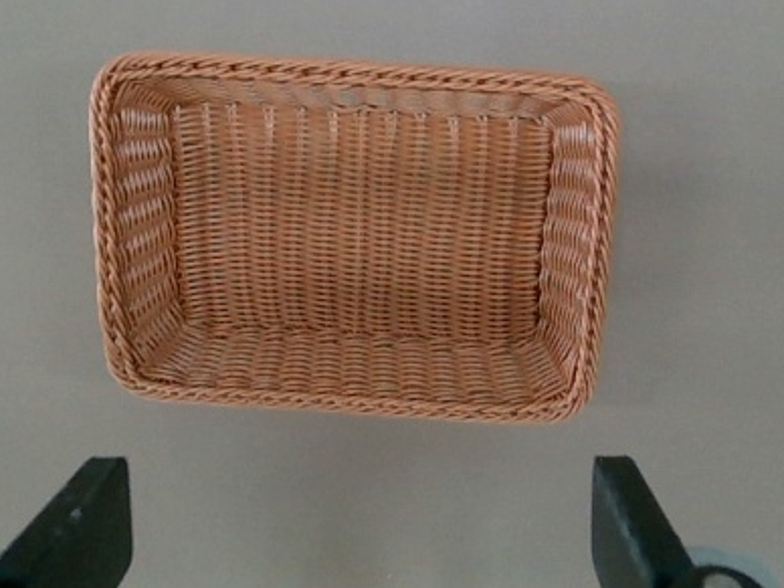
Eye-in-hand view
* **the brown basket near (x=332, y=235) along-axis offset from the jaw tips (inches):** 16.4
* **the brown basket near (x=332, y=235) L/R of the jaws:** left
